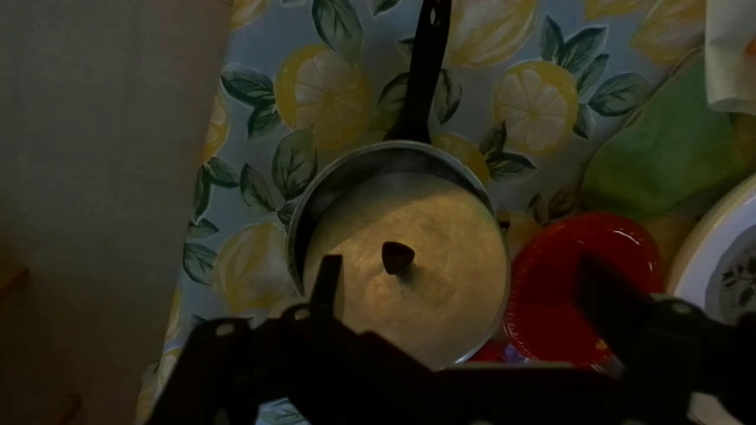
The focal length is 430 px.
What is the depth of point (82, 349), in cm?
123.4
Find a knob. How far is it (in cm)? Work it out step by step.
Location: (397, 257)
Edges: (398, 242), (398, 274)
Span in pixels = 274 − 242 = 32 px
Real span ≈ 2.0 cm
Distance = focal length × real span ÷ span in pixels = 430 × 2.0 ÷ 32 = 26.9 cm
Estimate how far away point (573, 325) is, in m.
0.413
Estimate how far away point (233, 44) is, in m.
0.326
